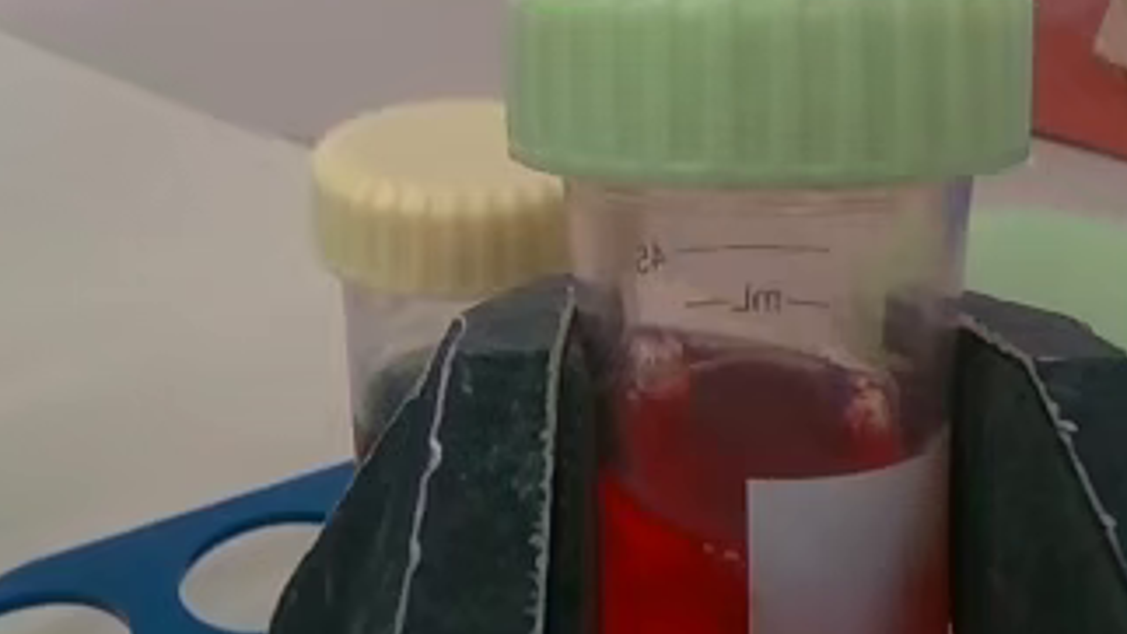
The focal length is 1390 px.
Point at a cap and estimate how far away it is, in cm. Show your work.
Location: (750, 71)
Opposite edges: (512, 75), (1030, 75)
Apparent span = 1030 - 512 = 518 px
True span ≈ 3.0 cm
Distance from the camera = focal length * true span / apparent span = 1390 * 3.0 / 518 = 8.1 cm
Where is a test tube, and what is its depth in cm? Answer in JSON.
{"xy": [768, 138], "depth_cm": 7.4}
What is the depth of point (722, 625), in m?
0.085
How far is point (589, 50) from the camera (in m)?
0.077
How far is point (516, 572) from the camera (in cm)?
6.2
